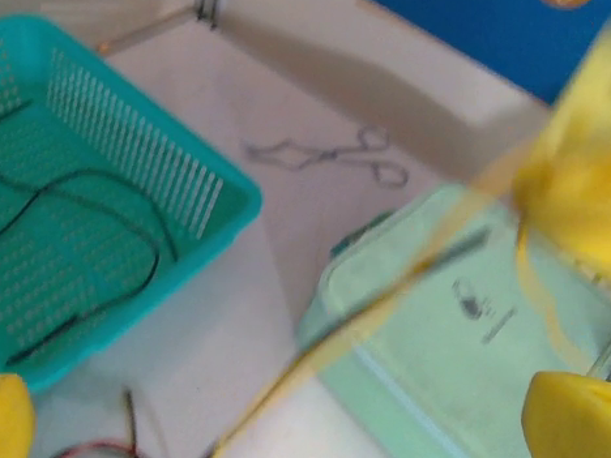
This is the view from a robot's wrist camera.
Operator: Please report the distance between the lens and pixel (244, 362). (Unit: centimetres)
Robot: Approximately 47.0 cm.
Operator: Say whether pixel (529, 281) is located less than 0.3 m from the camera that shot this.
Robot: no
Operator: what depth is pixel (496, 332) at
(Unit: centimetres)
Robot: Around 46.5 cm.
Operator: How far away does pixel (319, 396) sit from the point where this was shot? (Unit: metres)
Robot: Somewhere near 0.472 m.
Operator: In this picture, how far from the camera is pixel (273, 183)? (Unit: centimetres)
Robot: It's roughly 61.6 cm from the lens.
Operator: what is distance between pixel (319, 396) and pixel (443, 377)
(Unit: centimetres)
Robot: Best guess: 11.5 cm.
